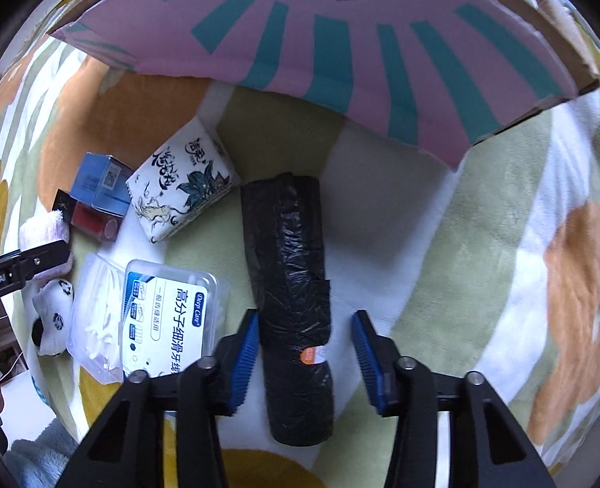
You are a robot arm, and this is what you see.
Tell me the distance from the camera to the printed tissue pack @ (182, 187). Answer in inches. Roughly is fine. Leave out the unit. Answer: 4
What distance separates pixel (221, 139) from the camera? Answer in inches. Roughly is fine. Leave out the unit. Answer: 5
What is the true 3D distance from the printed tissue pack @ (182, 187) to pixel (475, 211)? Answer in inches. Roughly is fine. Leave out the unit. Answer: 6
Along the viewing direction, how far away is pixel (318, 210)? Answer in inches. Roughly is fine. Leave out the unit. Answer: 4
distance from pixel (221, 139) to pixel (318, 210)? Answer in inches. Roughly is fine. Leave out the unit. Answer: 3
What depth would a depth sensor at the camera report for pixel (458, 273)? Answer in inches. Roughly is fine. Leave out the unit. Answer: 4
